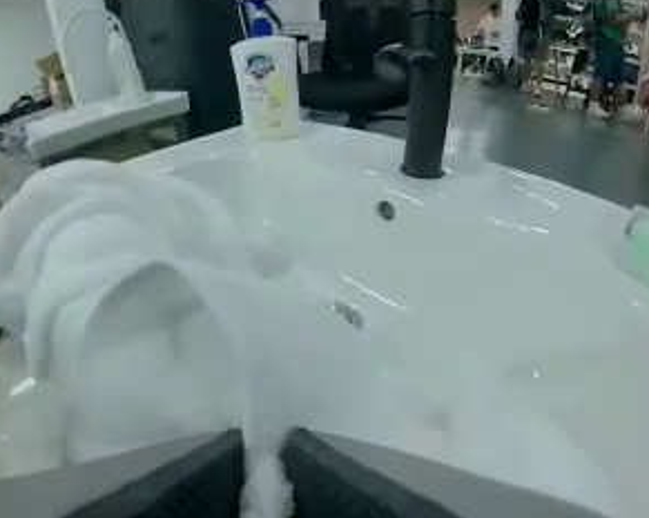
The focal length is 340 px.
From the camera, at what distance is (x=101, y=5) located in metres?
1.147

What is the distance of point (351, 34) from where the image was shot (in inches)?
54.55

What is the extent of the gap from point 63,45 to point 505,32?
5742mm

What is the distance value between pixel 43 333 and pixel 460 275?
0.969ft

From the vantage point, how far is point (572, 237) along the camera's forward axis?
0.852 feet

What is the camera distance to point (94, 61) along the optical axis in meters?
1.235

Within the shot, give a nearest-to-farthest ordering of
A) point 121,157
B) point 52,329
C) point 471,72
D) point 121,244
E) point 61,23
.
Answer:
point 52,329, point 121,244, point 121,157, point 61,23, point 471,72

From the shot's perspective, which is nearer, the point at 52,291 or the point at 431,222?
the point at 52,291

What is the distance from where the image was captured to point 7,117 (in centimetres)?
168.6

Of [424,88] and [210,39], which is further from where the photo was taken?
[210,39]

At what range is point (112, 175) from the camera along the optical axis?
0.258m

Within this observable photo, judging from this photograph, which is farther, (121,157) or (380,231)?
(121,157)

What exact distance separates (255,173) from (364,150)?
0.141 meters

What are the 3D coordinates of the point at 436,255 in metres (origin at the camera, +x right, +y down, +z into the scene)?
(0.091, -0.003, 0.274)

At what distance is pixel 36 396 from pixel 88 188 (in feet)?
3.906

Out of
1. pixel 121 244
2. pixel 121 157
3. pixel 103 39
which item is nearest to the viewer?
pixel 121 244

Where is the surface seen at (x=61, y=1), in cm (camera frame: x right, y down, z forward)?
(-112.8, -119.2, 100.7)

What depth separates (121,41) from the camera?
0.918 metres

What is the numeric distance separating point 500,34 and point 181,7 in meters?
5.515

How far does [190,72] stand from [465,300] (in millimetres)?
1417

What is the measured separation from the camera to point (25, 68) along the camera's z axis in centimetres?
301.3

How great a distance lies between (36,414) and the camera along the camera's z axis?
84.0 cm

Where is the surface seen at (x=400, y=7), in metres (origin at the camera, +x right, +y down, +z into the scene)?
(0.354, -1.062, 1.256)
